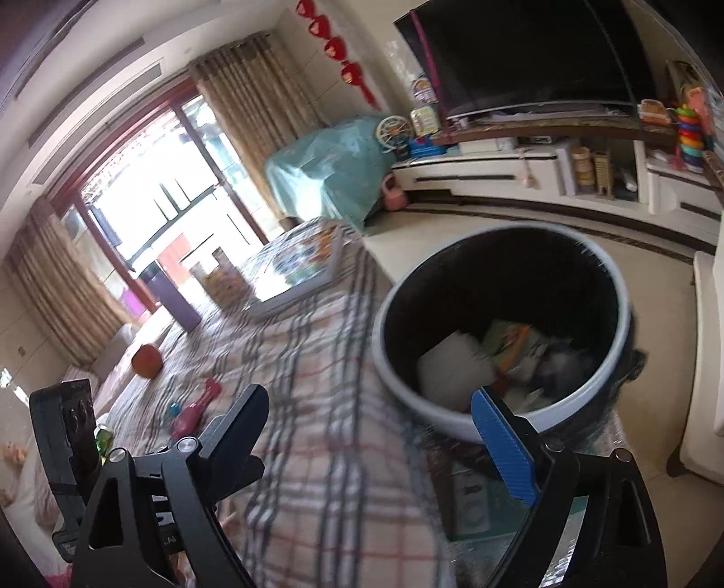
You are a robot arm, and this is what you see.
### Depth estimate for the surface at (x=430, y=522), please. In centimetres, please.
Approximately 13.2 cm.

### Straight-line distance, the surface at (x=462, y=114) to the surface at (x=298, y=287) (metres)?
Approximately 1.450 m.

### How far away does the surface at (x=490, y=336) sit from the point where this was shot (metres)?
Approximately 0.289 m.

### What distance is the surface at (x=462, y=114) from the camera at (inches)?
Approximately 46.7 in.

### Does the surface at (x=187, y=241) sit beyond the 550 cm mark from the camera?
No.

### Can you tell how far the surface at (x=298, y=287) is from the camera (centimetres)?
Approximately 38.7 cm.

